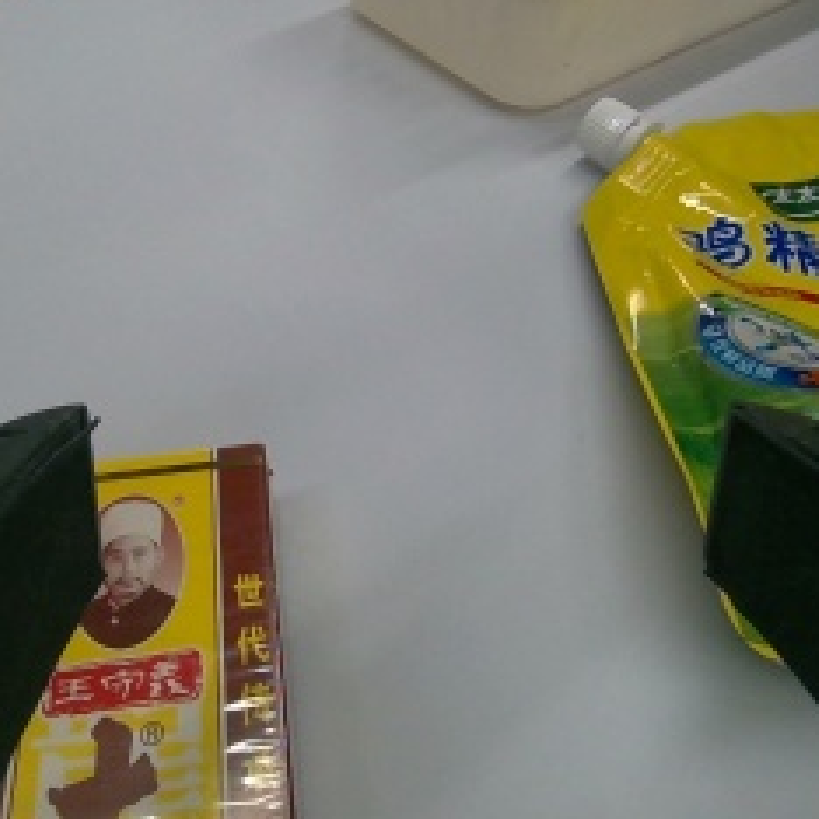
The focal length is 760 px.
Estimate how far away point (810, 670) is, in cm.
7.9
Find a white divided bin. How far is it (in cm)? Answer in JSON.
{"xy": [537, 40], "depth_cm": 26.0}
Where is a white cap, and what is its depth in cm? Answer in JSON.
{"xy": [614, 127], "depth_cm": 25.0}
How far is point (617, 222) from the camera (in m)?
0.230
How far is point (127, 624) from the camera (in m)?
0.142
